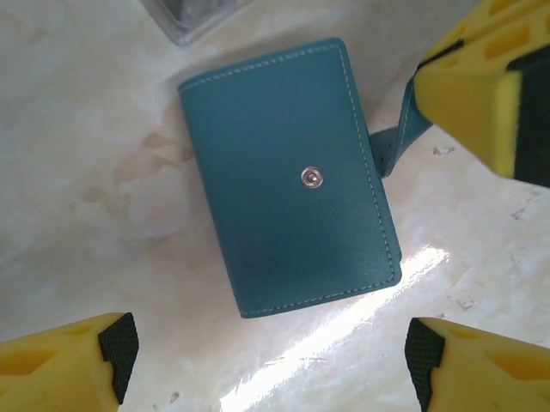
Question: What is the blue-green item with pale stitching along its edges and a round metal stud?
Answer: A small wallet or card holder

Question: I'd like the distance from the camera to point column 275, row 359.
Answer: Approx. 16.4 cm.

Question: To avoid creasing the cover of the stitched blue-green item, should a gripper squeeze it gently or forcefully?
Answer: Gently

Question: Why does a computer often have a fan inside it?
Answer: The fan moves air to keep the computer's parts from overheating.

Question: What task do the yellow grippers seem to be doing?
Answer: Opening or closing a strap

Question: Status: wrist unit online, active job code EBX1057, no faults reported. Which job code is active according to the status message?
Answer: The active job code is EBX1057.

